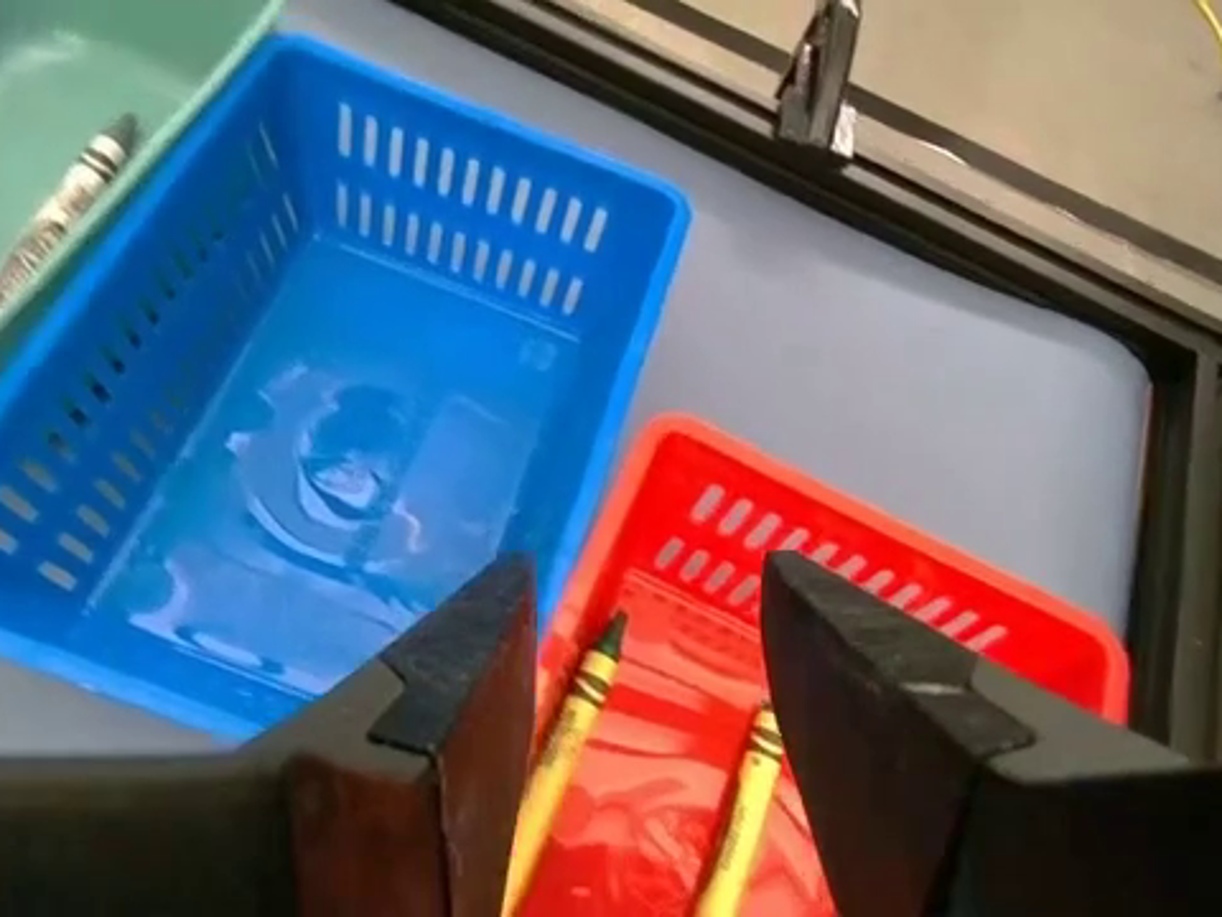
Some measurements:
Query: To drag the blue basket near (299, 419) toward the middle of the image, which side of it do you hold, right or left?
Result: right
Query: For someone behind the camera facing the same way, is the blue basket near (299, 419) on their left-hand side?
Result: yes
